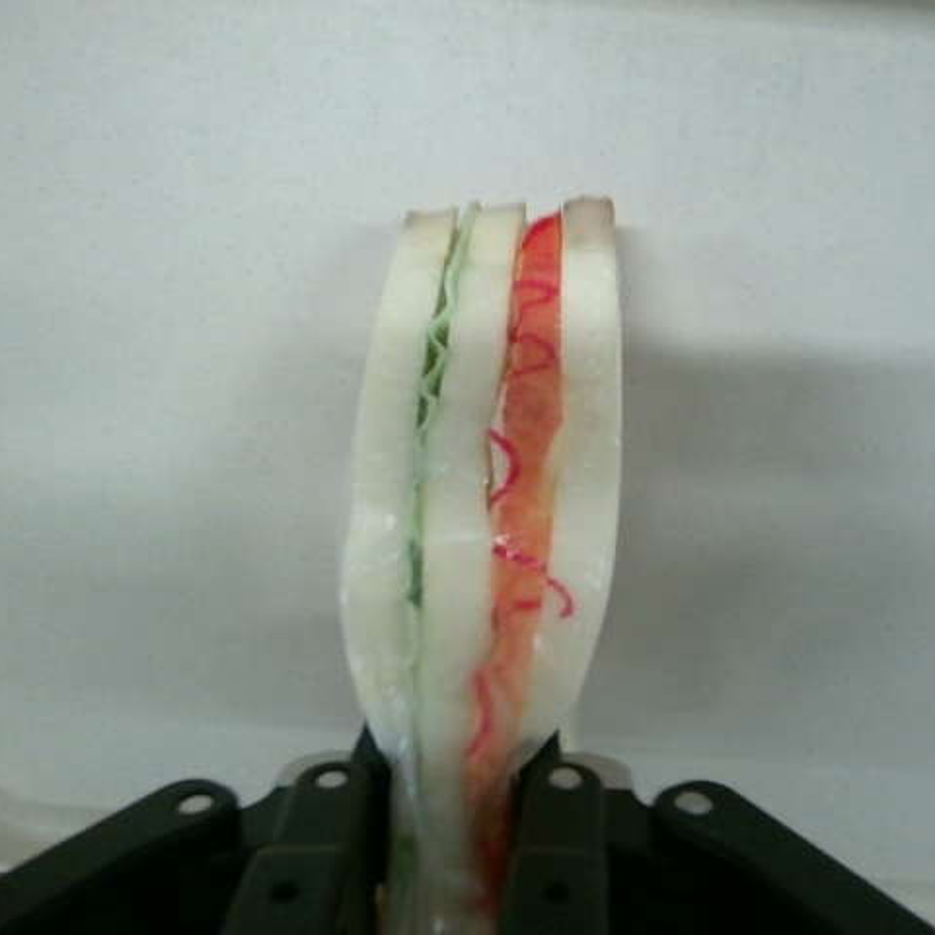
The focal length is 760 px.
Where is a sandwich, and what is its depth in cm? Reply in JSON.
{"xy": [484, 526], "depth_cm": 12.6}
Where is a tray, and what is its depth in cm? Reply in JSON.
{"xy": [912, 585], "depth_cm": 20.9}
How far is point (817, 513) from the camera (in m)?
0.203
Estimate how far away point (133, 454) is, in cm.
20.2
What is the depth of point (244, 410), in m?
0.198
